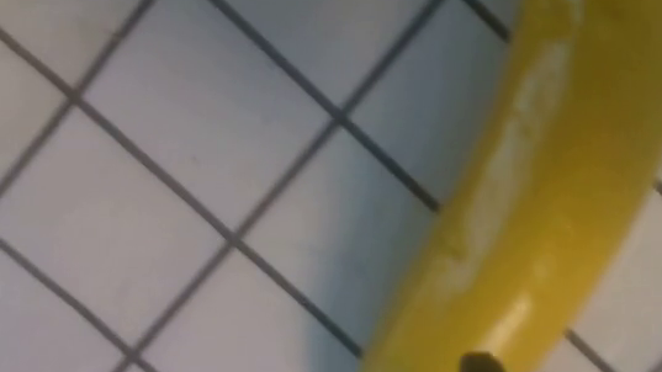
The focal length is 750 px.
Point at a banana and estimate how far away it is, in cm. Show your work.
Pixel: (544, 207)
Endpoints: (456, 191), (611, 256)
Apparent span = √((611 - 456)² + (256 - 191)²) = 168 px
Physical span ≈ 3.8 cm
Depth = focal length × physical span / apparent span = 750 × 3.8 / 168 = 17.0 cm
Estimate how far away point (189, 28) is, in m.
0.179
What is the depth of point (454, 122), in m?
0.184
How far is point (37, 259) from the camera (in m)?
0.189
